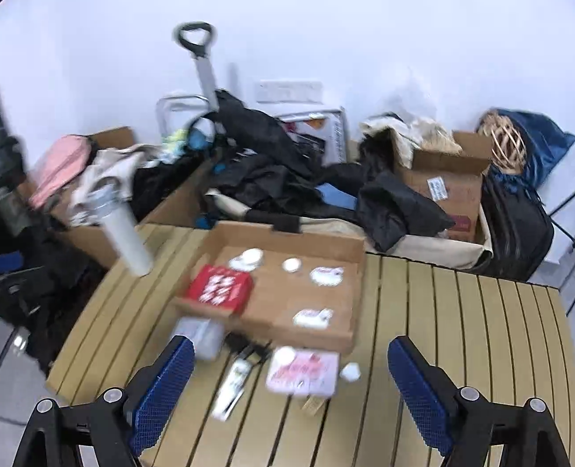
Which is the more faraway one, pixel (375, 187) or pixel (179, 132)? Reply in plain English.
Between pixel (375, 187) and pixel (179, 132), the greater distance from the camera belongs to pixel (179, 132).
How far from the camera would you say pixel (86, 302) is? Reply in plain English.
Seen from the camera, pixel (86, 302) lies at a depth of 726mm.
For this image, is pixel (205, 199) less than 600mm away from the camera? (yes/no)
No
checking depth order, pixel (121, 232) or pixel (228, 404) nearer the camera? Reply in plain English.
Comparing how far pixel (121, 232) and pixel (228, 404) are from the camera, the nearer is pixel (228, 404).
